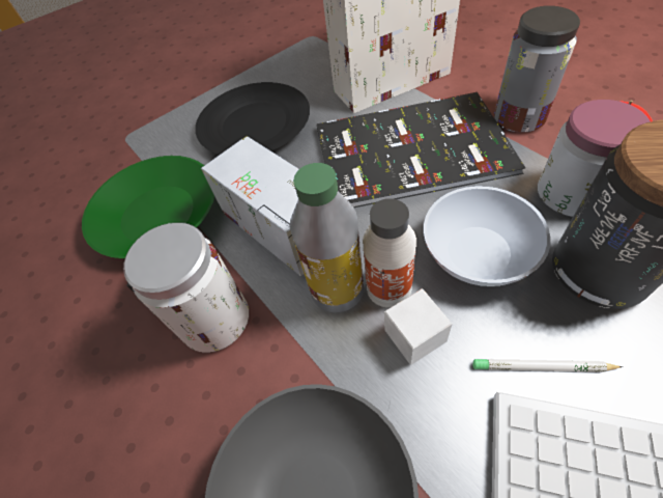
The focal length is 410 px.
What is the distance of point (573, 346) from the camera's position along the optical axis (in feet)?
1.160

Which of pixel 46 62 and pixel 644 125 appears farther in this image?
pixel 46 62

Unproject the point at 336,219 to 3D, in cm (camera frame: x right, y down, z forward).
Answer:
(0.3, -2.2, 30.1)

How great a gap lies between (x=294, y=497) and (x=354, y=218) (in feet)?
0.705

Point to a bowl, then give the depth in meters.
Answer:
(486, 236), 0.423 meters

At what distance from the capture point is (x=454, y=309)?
15.16 inches

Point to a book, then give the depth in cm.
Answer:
(416, 149), 49.9 cm

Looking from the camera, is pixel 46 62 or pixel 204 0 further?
pixel 204 0

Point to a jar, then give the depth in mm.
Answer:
[536, 66], 436 mm

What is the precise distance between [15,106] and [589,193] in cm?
83.1

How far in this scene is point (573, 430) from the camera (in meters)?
0.302

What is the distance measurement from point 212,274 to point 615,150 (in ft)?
1.041

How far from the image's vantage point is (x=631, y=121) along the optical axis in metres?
0.363

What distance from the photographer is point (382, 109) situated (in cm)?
56.6

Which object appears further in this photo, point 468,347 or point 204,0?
point 204,0

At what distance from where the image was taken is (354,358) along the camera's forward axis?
369mm

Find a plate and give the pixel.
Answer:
[253, 116]

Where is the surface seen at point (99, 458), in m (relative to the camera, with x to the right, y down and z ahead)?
(-0.194, 0.175, 0.345)

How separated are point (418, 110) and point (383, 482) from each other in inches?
17.07

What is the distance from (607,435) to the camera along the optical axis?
298 millimetres

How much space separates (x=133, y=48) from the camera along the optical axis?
749mm
